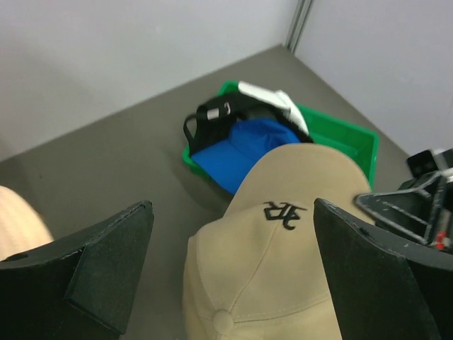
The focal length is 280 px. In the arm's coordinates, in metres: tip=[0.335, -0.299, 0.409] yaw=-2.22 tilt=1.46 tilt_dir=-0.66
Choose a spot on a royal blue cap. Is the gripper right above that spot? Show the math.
Royal blue cap: pixel (228, 159)
Going straight down, the gripper lands at: (218, 264)
Gap right in the picture ≈ 0.022 m
Gap up in the picture ≈ 0.238 m
Picture right, in the arm's axes = (cos(yaw), sin(yaw)) = (cos(-2.22), sin(-2.22)) = (-0.605, -0.797)
Picture up, in the arm's axes = (-sin(yaw), cos(yaw)) = (0.797, -0.605)
Move = gap right × picture right + gap up × picture up = 0.022 × (-0.605, -0.797) + 0.238 × (0.797, -0.605) = (0.176, -0.162) m
Goal = tip + move = (0.335, -0.299) + (0.176, -0.162) = (0.511, -0.461) m
Length of the move = √(0.176² + (-0.162)²) = 0.239 m
Lined up (within 0.02 m)? 0.239 ≥ 0.02, so no
